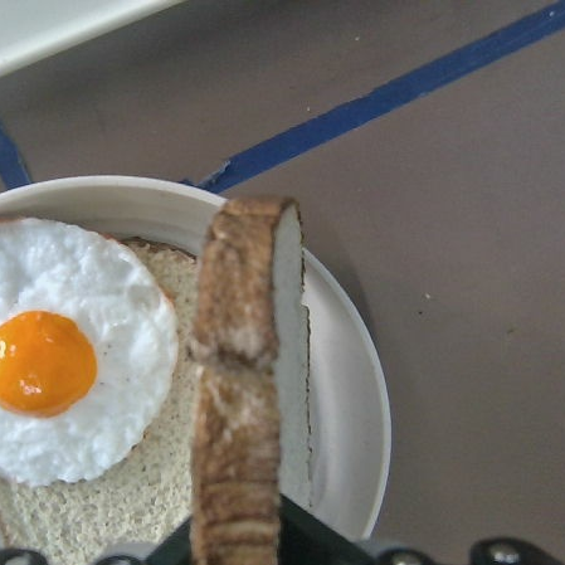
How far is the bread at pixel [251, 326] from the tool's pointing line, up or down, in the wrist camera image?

up: 6.0cm

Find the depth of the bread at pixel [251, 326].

approximately 10.4cm

